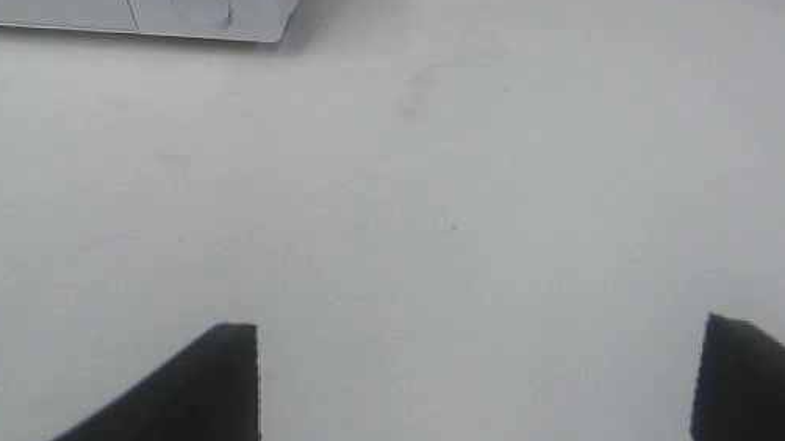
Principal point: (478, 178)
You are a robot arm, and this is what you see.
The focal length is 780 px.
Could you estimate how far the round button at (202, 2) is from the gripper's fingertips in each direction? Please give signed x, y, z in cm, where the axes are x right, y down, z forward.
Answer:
(-17.3, -13.9, 37.1)
